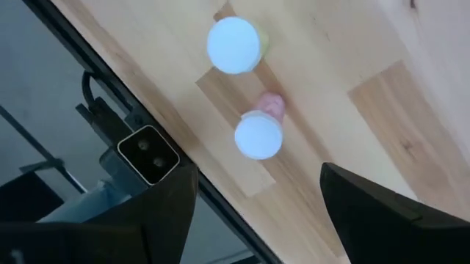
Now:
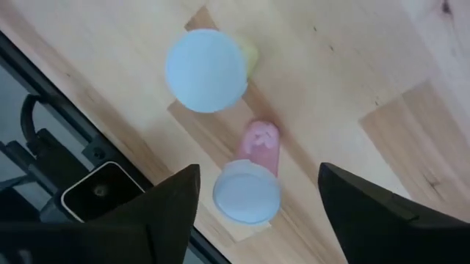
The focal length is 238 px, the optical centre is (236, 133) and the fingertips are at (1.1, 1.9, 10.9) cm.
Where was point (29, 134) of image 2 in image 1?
[89, 101]
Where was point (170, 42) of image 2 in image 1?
[201, 29]
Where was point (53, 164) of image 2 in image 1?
[108, 123]
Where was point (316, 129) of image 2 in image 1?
[314, 100]
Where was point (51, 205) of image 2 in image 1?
[111, 151]
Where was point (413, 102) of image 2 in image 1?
[389, 78]
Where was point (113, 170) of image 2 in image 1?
[150, 132]
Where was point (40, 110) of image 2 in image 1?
[94, 84]
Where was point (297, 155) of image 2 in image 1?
[299, 123]
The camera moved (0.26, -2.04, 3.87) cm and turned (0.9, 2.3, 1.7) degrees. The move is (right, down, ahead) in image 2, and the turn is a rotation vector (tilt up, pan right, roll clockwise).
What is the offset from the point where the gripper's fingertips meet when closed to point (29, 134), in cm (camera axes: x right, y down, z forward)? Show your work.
Same point in image 1: (89, 101)
Lens distortion: small
Without the rotation = (89, 101) rotated by (-0.9, -2.3, -1.7) degrees = (75, 109)
Parallax in x = 75 - 29 = 46 px
Pixels from centre = 75 - 236 = -161 px
Depth = (focal length * move right - pixels from centre * move ahead) / parallax = (238 * 0.26 - (-161) * 3.87) / 46 = (61.88 - (-623.07)) / 46 = 684.95 / 46 = 14.9 cm
Right of the camera = (x - centre x) * depth / focal length = (29 - 236) * 14.9 / 238 = -13.0 cm
Down from the camera = (y - centre y) * depth / focal length = (134 - 133) * 14.9 / 238 = 0.1 cm
From the fingertips = (right, down, depth) - fingertips = (-13.0, 0.1, 14.9) - (1.1, 1.9, 10.9) = (-14.1, -1.8, 4.0) cm
Would the fingertips close on that exact spot? no
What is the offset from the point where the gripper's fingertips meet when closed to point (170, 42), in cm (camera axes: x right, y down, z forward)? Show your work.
Same point in image 1: (201, 29)
Lens distortion: small
Without the rotation = (201, 29) rotated by (-0.9, -2.3, -1.7) degrees = (188, 34)
Parallax in x = 188 - 170 = 18 px
Pixels from centre = 188 - 236 = -48 px
Depth = (focal length * move right - pixels from centre * move ahead) / parallax = (238 * 0.26 - (-48) * 3.87) / 18 = (61.88 - (-185.76)) / 18 = 247.64 / 18 = 13.8 cm
Right of the camera = (x - centre x) * depth / focal length = (170 - 236) * 13.8 / 238 = -3.8 cm
Down from the camera = (y - centre y) * depth / focal length = (42 - 133) * 13.8 / 238 = -5.3 cm
From the fingertips = (right, down, depth) - fingertips = (-3.8, -5.3, 13.8) - (1.1, 1.9, 10.9) = (-4.9, -7.2, 2.9) cm
Would the fingertips close on that exact spot? no
